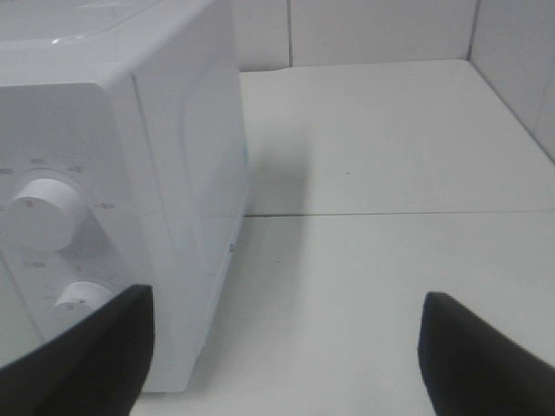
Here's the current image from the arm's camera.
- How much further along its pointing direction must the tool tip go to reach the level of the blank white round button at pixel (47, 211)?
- ~123 mm.
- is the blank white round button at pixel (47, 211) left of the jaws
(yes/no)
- Yes.
